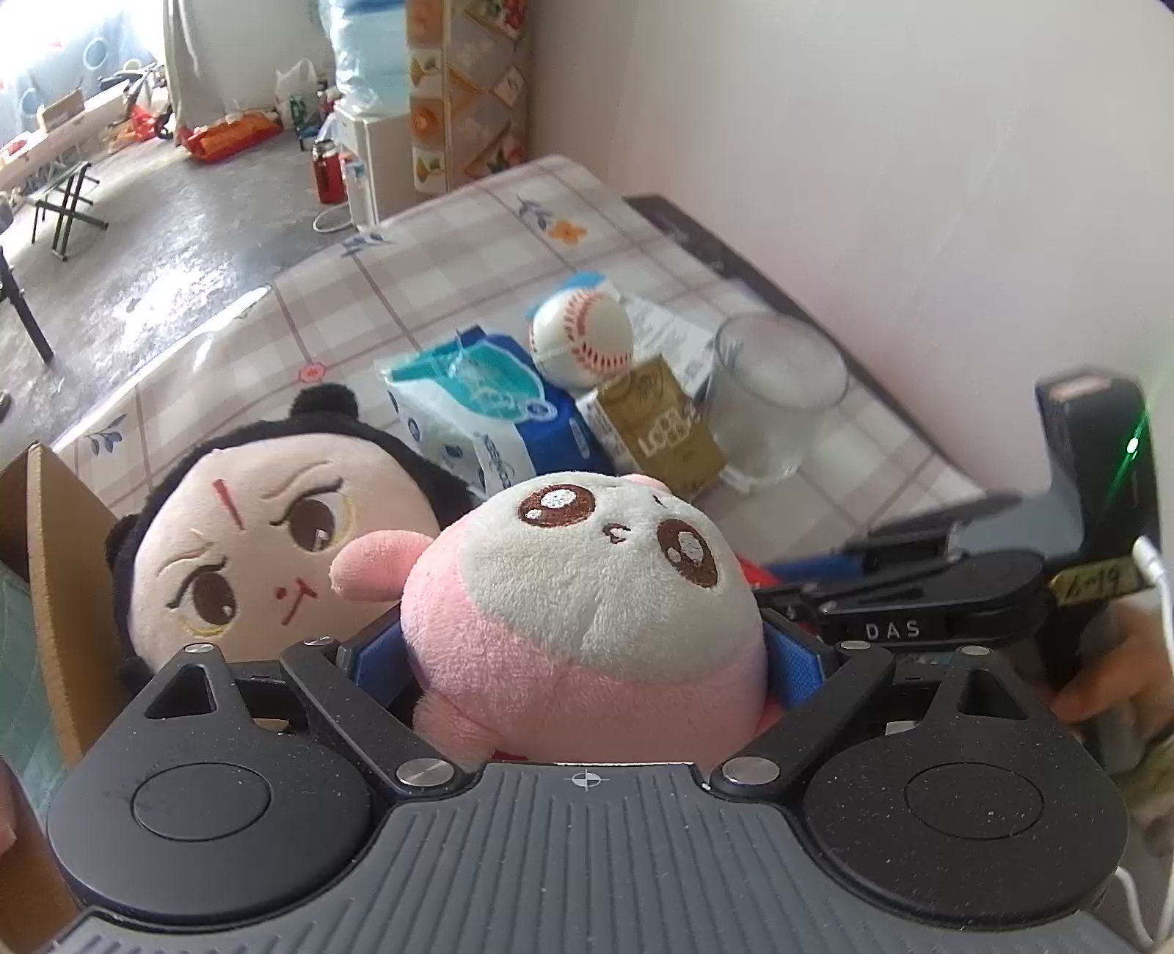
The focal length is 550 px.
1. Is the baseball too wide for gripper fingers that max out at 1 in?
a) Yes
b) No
a
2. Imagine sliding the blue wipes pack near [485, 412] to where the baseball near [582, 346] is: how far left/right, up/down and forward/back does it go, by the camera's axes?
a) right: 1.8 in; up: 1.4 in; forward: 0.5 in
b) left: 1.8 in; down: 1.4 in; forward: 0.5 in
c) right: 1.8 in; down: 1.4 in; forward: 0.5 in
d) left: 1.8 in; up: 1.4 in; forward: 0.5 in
a
